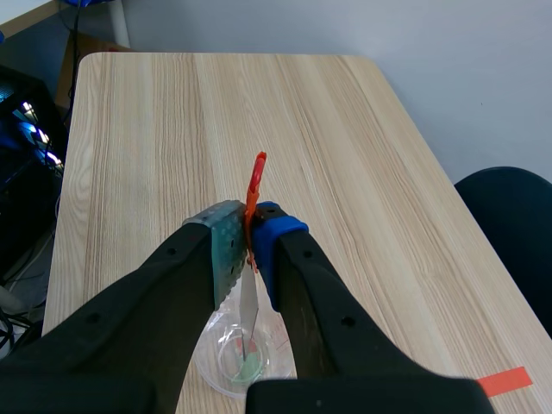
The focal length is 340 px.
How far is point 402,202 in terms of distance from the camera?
1.719 feet

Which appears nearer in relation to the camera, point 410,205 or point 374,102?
point 410,205

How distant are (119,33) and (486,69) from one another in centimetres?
95.8

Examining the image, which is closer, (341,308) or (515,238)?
(341,308)

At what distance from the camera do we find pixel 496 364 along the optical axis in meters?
0.401

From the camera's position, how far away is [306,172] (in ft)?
1.744

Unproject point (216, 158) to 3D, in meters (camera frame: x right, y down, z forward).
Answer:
(-0.100, -0.072, 0.521)

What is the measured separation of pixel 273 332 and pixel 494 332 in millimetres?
284

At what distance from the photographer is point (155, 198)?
0.465m

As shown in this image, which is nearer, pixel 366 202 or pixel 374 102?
pixel 366 202

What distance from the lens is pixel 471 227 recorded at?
51.5 cm

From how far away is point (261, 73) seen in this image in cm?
65.8

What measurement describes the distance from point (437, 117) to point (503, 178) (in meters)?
0.296

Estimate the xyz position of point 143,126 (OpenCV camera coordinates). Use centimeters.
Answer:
(-21.9, -12.6, 53.6)

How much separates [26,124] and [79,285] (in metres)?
0.948

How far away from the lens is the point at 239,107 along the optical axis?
0.594 metres

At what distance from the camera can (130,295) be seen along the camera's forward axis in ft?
0.230

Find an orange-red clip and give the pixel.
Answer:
[256,185]
